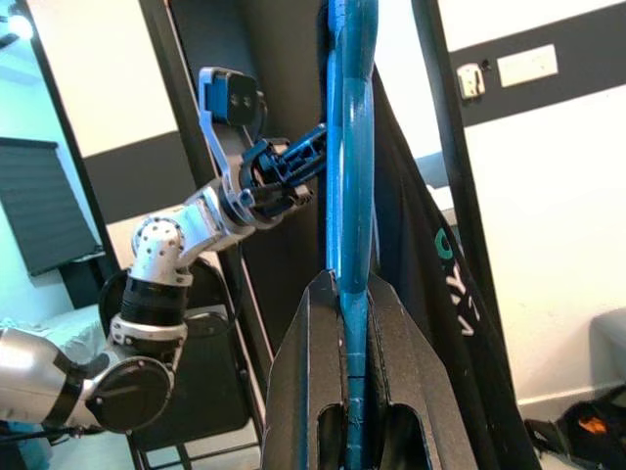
The scene depth at point (x=553, y=57) is 1179 millimetres.
Of point (x=154, y=33) and point (x=310, y=369), nearest the camera position is point (x=310, y=369).
A string stretched from point (x=500, y=130) to point (x=430, y=70) would measure 257 millimetres.
Taking depth into account, point (x=553, y=57) and point (x=154, y=33) are 1287 millimetres apart.
The 3D distance between point (x=537, y=65) and point (x=310, y=369) comes to 1404 millimetres.
